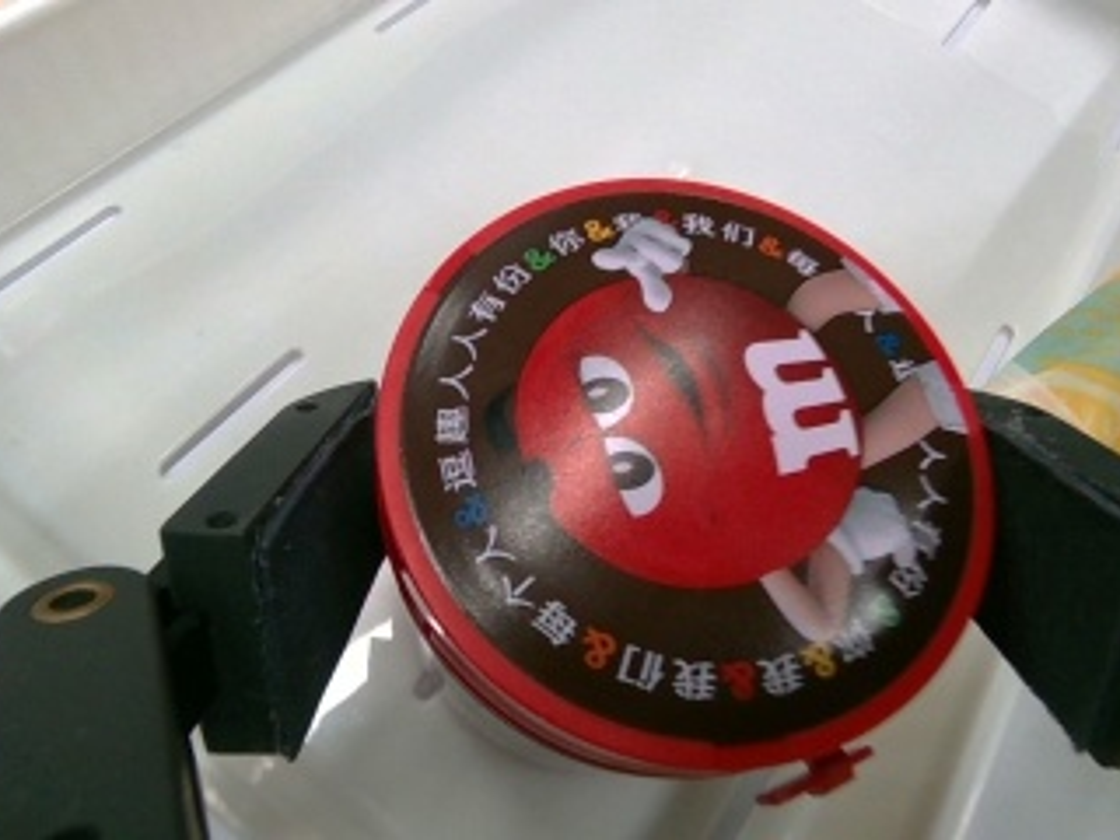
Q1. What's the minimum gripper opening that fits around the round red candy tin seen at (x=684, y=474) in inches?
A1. 2.4 in.

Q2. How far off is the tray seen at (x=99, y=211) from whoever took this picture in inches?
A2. 6.6 in.

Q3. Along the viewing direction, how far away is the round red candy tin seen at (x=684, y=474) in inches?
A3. 2.9 in.

